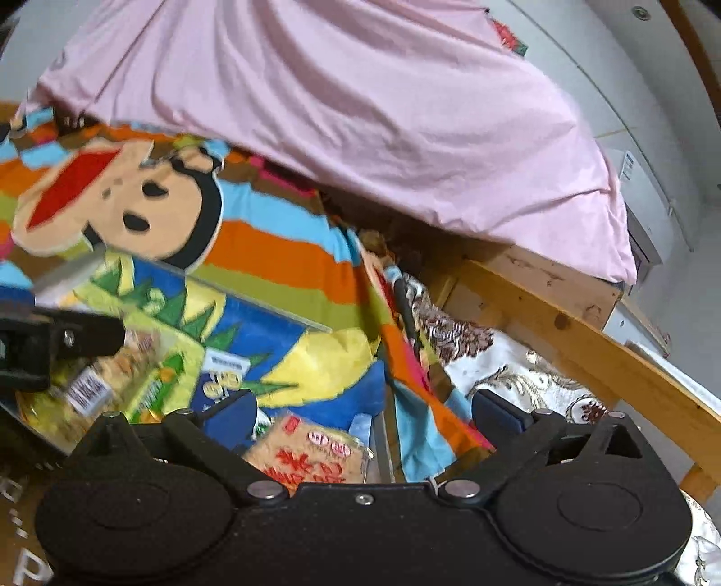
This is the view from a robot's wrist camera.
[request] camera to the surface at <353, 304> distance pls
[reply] about 48.0 centimetres
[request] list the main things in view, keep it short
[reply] gripper, patterned tray, packaged items, striped cartoon cloth, pink cloth, wooden rail
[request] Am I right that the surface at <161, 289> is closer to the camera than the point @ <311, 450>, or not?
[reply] no
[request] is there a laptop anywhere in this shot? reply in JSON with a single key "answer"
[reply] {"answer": "no"}
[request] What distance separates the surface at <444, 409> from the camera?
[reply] about 30.6 centimetres
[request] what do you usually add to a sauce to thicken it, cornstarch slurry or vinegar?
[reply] cornstarch slurry
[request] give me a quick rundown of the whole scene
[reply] Black gripper parts fill the bottom of the frame, in front of a colorful striped cloth with a cartoon face on it. A tray with a bright blue, yellow and green pattern holds several packaged items. Behind that there's a pink cloth draped up high, a wooden rail and white walls.
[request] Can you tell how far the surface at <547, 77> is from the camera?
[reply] about 57.9 centimetres
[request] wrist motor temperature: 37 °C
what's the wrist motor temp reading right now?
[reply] The wrist motor temperature is 37 °C.
